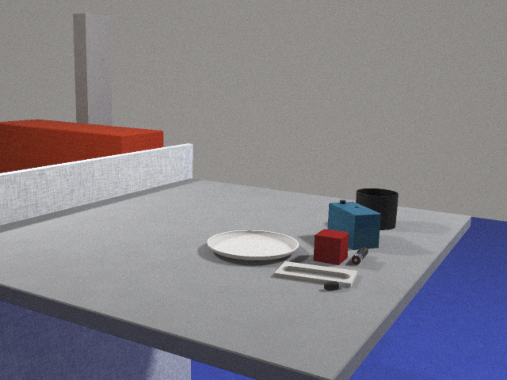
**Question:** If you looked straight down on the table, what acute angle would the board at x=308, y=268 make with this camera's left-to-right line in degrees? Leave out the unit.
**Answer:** 19

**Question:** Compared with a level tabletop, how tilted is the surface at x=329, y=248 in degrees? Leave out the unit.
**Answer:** 90

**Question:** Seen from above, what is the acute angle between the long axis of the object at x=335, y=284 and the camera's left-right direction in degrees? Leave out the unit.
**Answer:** 21

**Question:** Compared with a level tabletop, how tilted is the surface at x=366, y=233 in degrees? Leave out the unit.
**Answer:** 90

